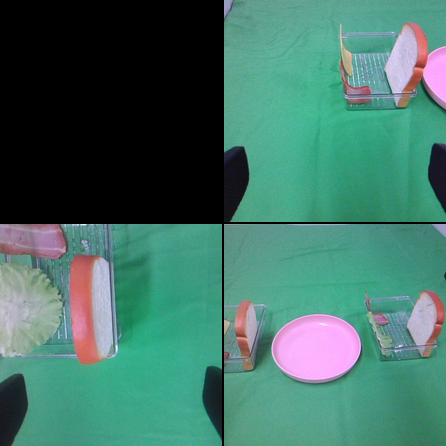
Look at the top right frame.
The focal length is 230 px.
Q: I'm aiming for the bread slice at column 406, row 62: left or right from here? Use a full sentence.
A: Aligning the TCP with the bread slice at column 406, row 62 requires a shift to the right.
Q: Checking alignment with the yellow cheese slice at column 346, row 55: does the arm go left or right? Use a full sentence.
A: With the gripper as reference, the yellow cheese slice at column 346, row 55 sits to the right.
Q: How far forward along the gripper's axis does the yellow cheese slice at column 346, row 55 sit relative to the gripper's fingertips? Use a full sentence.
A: Measured along the approach axis, the fingertips are short of the yellow cheese slice at column 346, row 55 by 41 centimetres.
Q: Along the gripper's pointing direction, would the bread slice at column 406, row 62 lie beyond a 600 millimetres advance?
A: No
